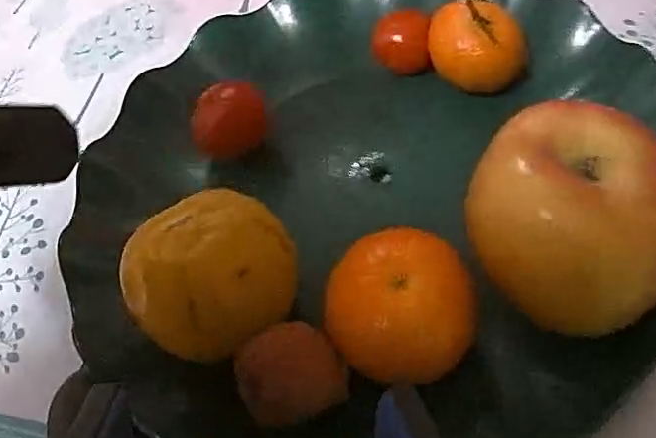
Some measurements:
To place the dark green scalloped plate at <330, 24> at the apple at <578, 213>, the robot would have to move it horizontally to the right in the image.
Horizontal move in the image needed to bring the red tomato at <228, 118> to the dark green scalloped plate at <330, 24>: right.
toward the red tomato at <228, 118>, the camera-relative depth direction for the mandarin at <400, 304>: farther
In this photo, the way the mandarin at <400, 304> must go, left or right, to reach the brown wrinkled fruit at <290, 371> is left.
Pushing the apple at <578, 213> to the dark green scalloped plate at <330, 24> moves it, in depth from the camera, farther
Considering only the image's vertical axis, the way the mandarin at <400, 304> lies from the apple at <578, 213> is down.
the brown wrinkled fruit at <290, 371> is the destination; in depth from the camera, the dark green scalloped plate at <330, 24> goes closer
